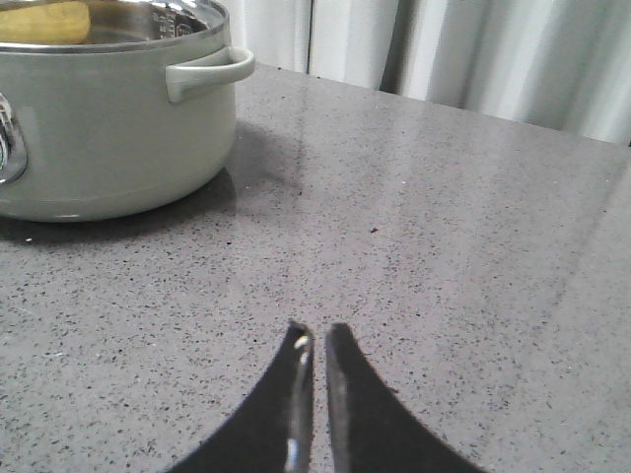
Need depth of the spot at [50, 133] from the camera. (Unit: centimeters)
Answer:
I'd say 30 centimeters.
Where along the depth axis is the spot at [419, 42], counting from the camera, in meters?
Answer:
The spot at [419, 42] sits about 0.65 meters away.
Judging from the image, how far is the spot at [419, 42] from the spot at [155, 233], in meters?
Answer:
That's roughly 0.46 meters.
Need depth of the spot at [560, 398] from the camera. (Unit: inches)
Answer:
Maybe 11 inches.
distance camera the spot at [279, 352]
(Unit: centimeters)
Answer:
It's roughly 9 centimeters from the lens.
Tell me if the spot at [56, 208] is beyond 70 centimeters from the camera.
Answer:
nope
